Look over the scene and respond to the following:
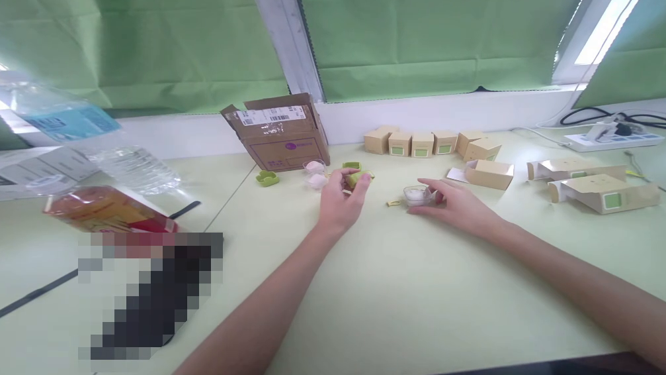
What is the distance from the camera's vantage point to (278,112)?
44.7cm

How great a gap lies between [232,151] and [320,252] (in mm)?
563

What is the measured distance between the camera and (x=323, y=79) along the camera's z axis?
590 mm

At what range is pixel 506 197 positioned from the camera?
360 millimetres

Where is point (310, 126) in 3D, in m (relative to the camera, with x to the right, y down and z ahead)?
(-0.046, -0.173, 0.457)

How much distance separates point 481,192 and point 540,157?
24.4cm

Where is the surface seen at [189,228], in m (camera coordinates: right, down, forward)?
(-0.250, 0.093, 0.458)

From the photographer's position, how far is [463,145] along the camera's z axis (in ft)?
1.523

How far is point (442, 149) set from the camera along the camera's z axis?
1.635ft

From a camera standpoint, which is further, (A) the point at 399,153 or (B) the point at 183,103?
(B) the point at 183,103

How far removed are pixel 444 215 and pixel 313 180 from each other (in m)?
0.273

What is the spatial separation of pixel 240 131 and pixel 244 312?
40.9cm

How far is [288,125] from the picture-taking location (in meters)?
0.461

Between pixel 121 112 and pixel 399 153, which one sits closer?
pixel 399 153

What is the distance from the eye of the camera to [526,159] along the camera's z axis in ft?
1.416

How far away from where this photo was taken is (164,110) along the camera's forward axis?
733mm

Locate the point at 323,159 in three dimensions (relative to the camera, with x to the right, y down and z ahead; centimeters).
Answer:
(-2.1, -9.5, 53.5)

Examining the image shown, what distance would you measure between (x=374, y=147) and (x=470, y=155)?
9.52 inches

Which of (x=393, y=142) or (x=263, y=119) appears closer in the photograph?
(x=263, y=119)

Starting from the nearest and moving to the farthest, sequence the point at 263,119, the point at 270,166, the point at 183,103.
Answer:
the point at 263,119, the point at 270,166, the point at 183,103

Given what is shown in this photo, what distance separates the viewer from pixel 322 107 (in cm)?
62.1

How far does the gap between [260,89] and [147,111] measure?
13.87 inches

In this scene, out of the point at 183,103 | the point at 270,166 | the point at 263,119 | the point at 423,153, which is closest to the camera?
the point at 263,119
